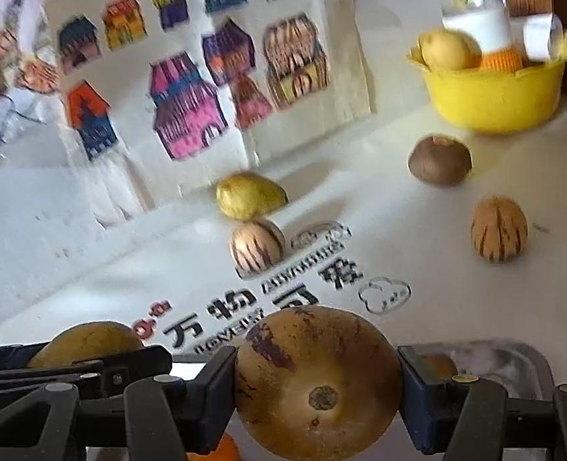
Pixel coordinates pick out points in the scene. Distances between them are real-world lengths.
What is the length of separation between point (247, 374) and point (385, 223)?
0.372 metres

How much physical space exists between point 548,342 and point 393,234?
188 mm

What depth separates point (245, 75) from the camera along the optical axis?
20.96 inches

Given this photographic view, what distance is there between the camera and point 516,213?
1.194 ft

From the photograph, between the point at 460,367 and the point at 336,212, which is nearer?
the point at 460,367

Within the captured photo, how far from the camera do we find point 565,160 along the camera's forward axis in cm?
47.4

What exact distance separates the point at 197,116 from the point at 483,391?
483 millimetres

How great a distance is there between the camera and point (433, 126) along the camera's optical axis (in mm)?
613

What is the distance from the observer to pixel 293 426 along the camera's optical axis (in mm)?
111

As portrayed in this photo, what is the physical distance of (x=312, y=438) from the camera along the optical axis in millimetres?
111

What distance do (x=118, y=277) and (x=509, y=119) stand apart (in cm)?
47.3

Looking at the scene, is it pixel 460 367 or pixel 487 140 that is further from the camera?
pixel 487 140

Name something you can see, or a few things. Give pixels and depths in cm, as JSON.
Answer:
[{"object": "metal tray", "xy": [503, 366], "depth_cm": 29.3}, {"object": "round brown-yellow striped melon", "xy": [318, 403], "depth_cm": 11.1}]

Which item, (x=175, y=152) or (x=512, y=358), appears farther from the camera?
(x=175, y=152)

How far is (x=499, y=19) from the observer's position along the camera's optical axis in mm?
493

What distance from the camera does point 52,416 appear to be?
0.076 meters

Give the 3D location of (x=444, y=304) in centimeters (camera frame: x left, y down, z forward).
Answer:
(-12.3, 5.7, 36.4)

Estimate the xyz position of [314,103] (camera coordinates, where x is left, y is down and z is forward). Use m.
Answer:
(-0.037, -0.154, 0.587)
